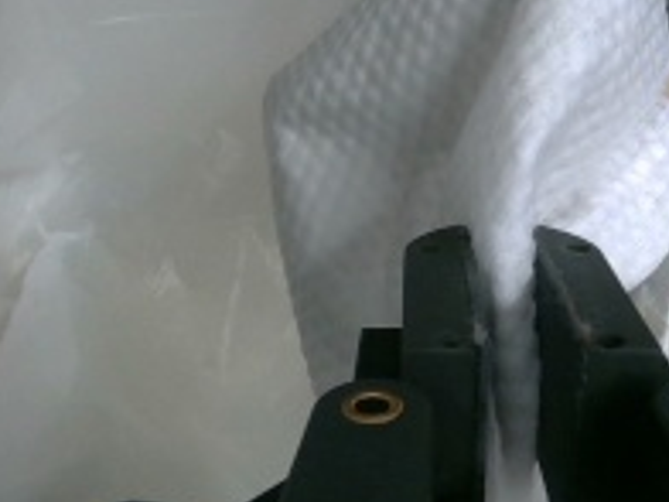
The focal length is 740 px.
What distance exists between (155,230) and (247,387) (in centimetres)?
6.9

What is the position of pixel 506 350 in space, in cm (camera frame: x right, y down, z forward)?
(2.2, 1.3, 9.4)

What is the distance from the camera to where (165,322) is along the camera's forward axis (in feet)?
0.932

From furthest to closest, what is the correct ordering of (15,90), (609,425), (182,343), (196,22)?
(182,343), (196,22), (15,90), (609,425)

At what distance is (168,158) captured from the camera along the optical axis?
0.280 meters

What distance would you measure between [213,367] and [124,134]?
0.090 meters

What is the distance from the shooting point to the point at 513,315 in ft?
0.313

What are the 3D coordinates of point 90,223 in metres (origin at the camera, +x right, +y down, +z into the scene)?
(-0.086, -0.010, 0.280)

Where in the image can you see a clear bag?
[15, 223]

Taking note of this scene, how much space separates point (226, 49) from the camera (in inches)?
9.80

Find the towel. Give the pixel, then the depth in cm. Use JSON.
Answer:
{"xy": [527, 87], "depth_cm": 10.8}

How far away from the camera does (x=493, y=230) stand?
0.102 metres

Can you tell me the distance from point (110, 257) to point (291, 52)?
0.101 m

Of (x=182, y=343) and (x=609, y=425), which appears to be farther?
(x=182, y=343)

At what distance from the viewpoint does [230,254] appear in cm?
29.8

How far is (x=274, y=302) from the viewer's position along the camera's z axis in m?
0.299

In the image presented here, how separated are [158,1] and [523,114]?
0.544 ft

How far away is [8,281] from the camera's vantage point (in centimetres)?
26.3

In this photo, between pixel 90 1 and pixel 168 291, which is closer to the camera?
pixel 90 1
